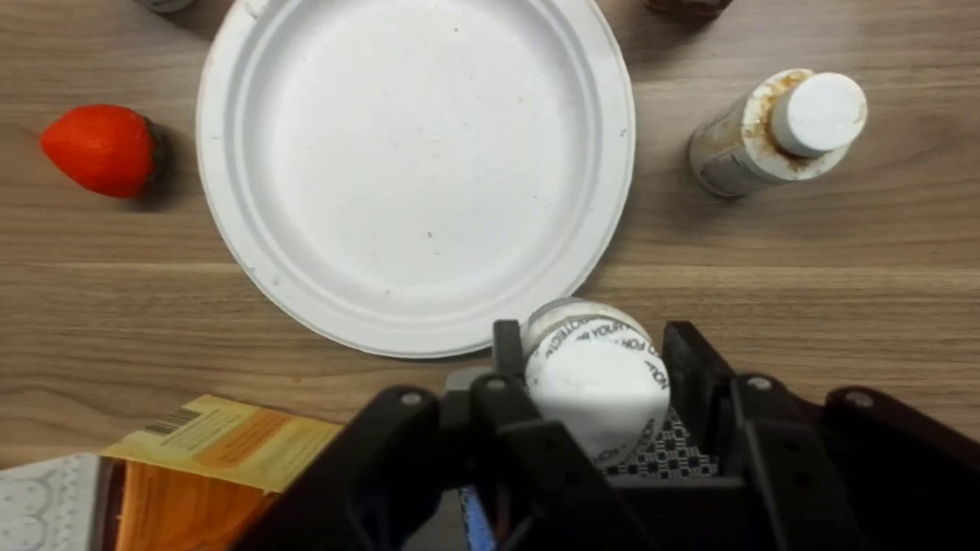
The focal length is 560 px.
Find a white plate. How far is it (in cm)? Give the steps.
Location: (416, 136)
Edges: (203, 179), (630, 179)
Size in pixels = 630 − 203 = 427 px
Real size ≈ 21.2 cm
Distance from the camera = focal length × real size / size in pixels = 560 × 21.2 / 427 = 27.8 cm
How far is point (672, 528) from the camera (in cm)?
8.6
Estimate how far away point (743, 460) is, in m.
0.10
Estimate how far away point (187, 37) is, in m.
0.30
